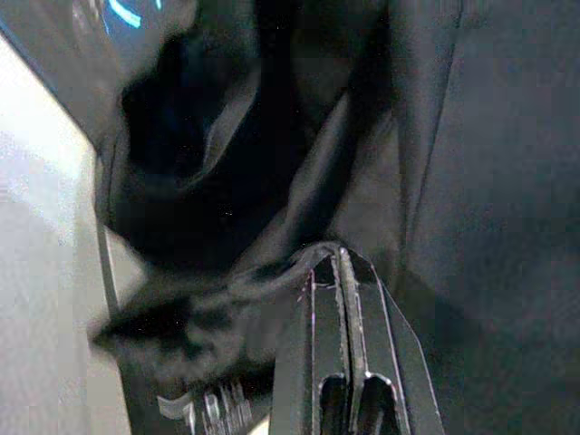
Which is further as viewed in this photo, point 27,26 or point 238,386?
point 27,26

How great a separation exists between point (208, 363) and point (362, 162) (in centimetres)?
8.6

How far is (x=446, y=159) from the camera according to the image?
0.10m

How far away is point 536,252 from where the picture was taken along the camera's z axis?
85mm

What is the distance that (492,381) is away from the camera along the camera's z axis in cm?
8.8

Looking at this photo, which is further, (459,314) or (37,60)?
(37,60)

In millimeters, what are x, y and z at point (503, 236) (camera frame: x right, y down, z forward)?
(51, 5, 89)

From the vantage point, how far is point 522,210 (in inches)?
3.43

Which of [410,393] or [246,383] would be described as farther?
[246,383]

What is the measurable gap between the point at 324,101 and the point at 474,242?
0.226ft

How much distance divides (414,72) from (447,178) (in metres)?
0.03

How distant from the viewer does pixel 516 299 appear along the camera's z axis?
86 mm

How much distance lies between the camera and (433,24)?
0.327 feet

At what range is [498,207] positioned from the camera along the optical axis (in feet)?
0.29

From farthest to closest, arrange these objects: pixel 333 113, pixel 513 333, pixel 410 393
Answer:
pixel 333 113 → pixel 513 333 → pixel 410 393

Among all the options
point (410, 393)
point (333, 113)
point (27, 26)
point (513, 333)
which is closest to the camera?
point (410, 393)

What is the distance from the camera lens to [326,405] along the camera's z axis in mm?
61

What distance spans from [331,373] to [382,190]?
0.07 m

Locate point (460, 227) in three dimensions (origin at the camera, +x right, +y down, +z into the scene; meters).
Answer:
(0.043, 0.003, 0.094)

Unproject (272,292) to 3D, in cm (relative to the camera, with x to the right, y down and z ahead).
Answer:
(-0.6, 2.3, 11.1)

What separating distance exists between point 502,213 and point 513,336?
2.9cm

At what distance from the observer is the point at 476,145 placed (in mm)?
94

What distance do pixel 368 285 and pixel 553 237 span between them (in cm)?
4.5
